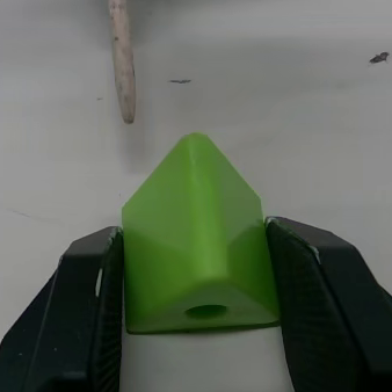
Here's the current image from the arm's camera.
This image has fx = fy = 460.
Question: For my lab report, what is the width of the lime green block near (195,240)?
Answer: Roughly 1.2 in.

